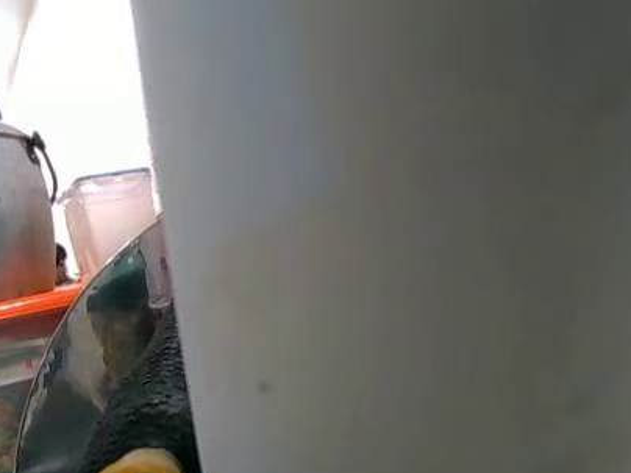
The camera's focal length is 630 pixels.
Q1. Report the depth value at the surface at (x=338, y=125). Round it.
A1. 5 centimetres.

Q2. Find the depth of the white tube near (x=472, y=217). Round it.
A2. 5 centimetres.

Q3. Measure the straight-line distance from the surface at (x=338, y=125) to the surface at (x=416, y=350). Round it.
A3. 2 centimetres.

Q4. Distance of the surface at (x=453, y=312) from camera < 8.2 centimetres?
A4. Yes.

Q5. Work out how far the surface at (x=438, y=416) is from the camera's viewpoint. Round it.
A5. 5 centimetres.

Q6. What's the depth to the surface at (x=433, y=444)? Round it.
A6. 5 centimetres.

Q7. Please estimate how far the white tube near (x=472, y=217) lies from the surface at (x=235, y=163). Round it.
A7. 2 centimetres.

